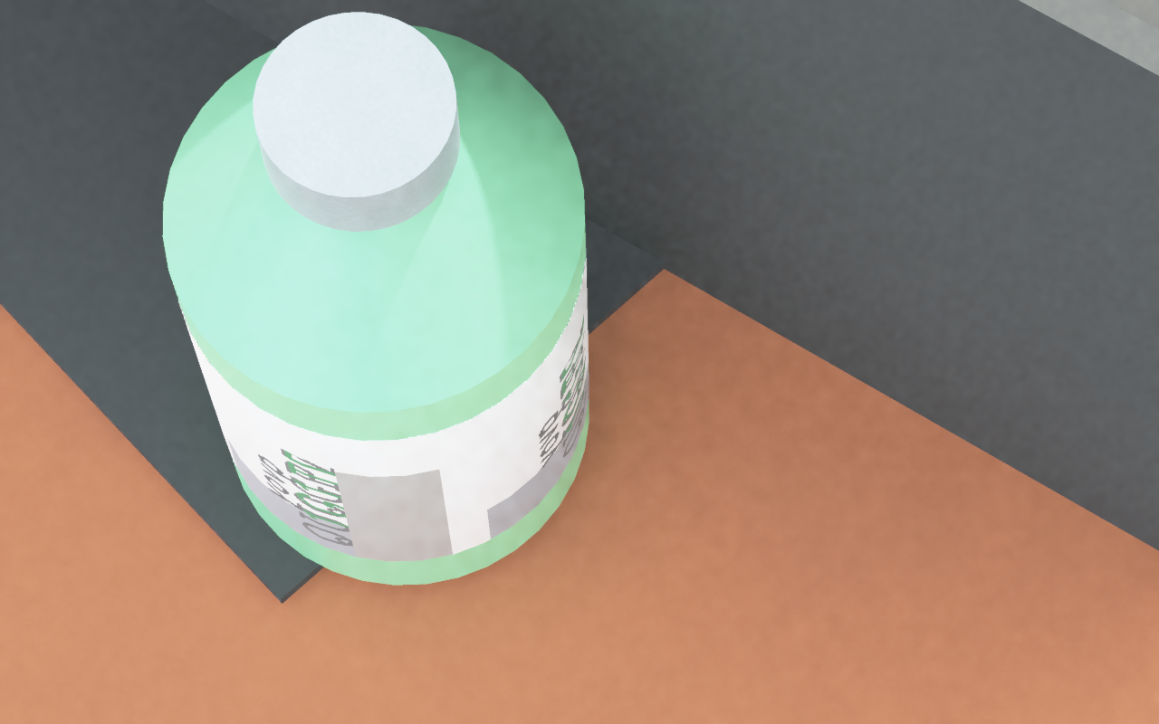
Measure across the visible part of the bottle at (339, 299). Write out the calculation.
Real size ~ 6.6 cm
Endpoints: (179, 304), (586, 292)
Size in the image = sqrt((586 - 179)**2 + (304 - 292)**2) = 407 px
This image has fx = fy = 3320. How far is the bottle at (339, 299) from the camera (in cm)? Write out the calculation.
Depth = focal length * real size / size in the image = 3320 * 6.6 / 407 = 53.8 cm
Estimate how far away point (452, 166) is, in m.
0.50
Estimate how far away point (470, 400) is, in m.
0.52
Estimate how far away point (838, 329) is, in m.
0.60
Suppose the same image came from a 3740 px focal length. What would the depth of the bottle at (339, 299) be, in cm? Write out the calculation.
Depth = focal length * real size / size in the image = 3740 * 6.6 / 407 = 60.6 cm
